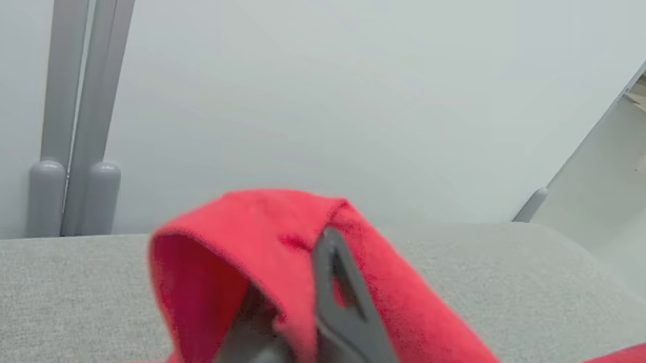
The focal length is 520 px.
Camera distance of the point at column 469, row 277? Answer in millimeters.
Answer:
517
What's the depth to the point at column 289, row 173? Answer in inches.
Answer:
31.2
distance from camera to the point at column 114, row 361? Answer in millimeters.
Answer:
282
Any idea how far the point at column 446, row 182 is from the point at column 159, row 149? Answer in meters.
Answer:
0.568
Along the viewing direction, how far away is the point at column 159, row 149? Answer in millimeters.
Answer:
661
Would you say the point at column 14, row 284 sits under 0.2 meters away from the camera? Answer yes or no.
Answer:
no
